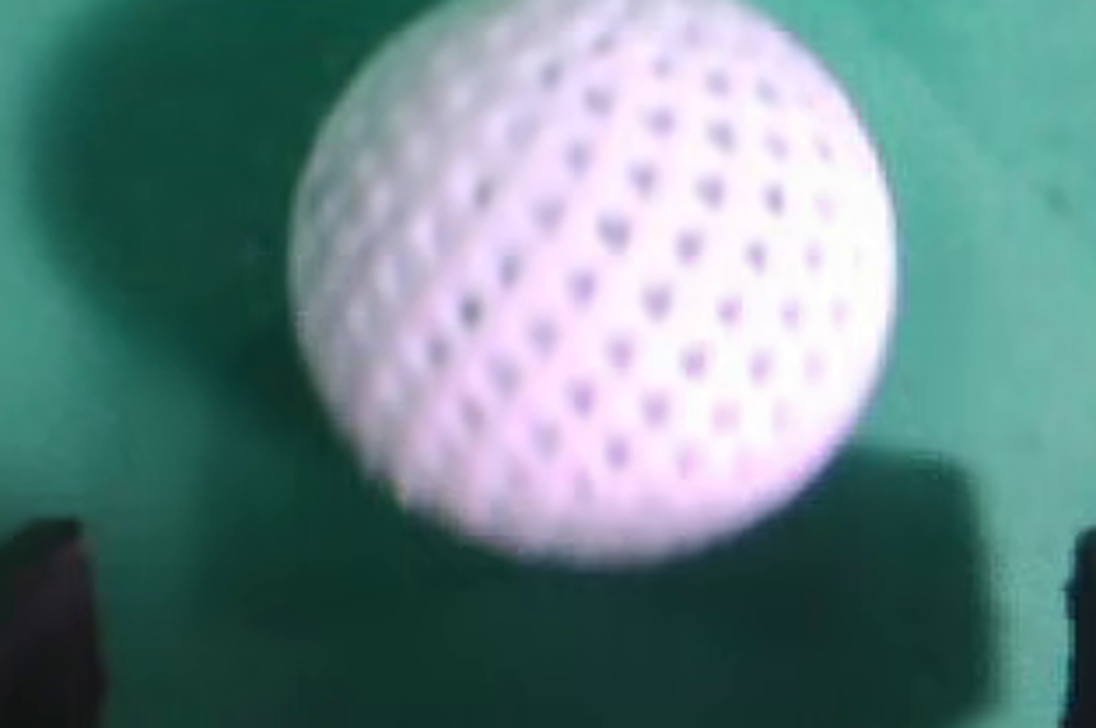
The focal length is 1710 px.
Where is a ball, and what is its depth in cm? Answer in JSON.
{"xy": [593, 271], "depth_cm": 11.0}
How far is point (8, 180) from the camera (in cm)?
15.0
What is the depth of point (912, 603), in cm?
14.9
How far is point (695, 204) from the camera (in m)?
0.11
